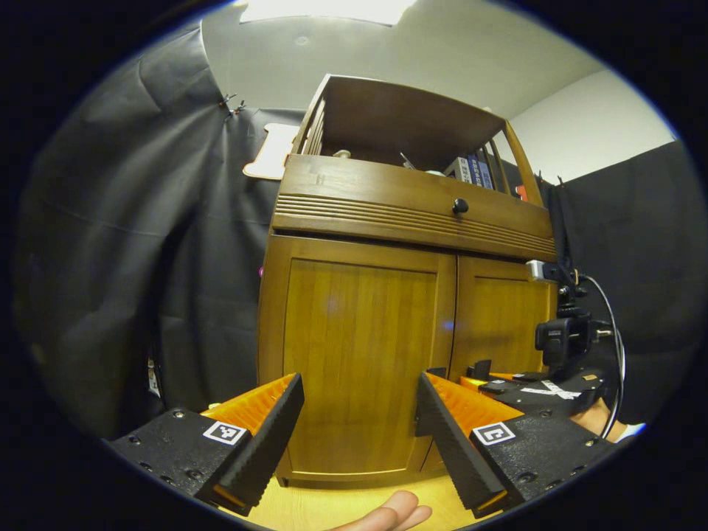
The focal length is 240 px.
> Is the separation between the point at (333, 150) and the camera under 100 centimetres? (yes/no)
Yes.
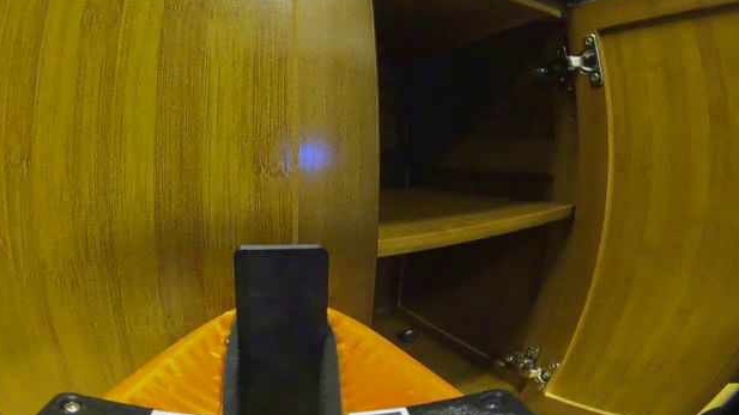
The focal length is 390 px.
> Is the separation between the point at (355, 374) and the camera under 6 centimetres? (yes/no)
No.
